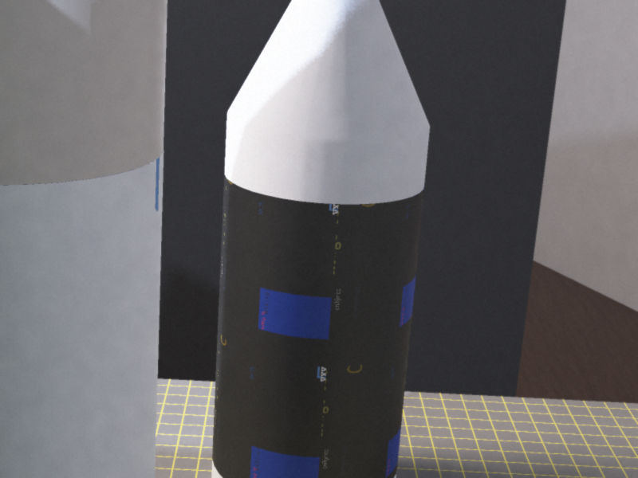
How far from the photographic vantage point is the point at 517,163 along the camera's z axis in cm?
80.4

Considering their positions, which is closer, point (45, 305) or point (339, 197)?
point (45, 305)

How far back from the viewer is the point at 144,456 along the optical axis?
0.274m

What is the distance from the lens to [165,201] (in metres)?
0.806

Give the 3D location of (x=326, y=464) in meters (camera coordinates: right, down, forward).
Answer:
(0.002, 0.074, 0.373)

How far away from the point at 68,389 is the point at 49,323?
0.055 ft

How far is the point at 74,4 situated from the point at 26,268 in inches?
2.14

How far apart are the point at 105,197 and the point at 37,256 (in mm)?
19

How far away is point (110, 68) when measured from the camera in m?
0.232

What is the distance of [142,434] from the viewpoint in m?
0.270

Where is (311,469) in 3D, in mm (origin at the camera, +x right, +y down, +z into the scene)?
(-2, 76, 373)

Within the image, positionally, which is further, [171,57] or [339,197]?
[171,57]

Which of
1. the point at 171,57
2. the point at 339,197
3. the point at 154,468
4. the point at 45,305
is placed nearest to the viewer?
the point at 45,305

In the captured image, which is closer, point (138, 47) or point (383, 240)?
point (138, 47)

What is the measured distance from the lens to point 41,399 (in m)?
0.243

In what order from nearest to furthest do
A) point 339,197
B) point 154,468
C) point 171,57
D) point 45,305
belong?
1. point 45,305
2. point 154,468
3. point 339,197
4. point 171,57

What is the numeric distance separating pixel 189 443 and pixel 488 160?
418mm

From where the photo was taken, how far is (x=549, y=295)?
3.351m

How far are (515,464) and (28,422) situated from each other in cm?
25.2

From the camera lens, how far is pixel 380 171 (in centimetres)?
34.8

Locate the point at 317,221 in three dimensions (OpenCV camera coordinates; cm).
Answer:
(0.0, -0.5, 34.8)

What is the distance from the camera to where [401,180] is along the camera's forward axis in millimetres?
355

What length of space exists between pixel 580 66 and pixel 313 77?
10.462ft
